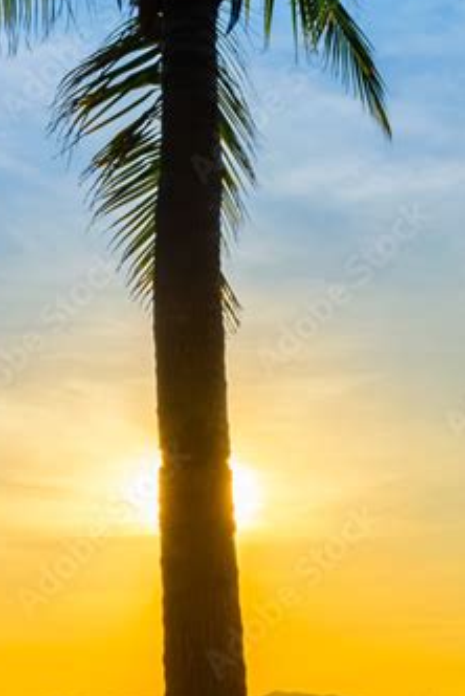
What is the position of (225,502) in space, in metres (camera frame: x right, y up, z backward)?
(-0.04, -0.87, -7.75)

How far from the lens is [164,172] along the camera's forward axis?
321 inches

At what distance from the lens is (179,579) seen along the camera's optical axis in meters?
7.68

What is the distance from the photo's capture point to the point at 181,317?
7877 millimetres

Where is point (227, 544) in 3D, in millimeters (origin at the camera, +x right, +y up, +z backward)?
(-32, -1110, -7731)

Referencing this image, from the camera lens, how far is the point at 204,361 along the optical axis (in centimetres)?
784

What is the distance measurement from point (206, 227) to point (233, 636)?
2.37m

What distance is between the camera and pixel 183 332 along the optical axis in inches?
309

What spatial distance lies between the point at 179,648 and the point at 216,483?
95 centimetres

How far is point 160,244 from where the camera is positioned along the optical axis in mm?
8072

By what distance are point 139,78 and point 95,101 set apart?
0.39m

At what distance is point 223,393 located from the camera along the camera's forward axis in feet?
26.0

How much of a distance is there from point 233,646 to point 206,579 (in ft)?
1.37

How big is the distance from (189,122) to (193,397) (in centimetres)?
169

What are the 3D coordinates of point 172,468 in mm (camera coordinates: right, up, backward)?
(-343, -687, -7761)

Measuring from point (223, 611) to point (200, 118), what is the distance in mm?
2917

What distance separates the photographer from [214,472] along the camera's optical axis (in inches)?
305

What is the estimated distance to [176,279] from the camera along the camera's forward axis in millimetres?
7914
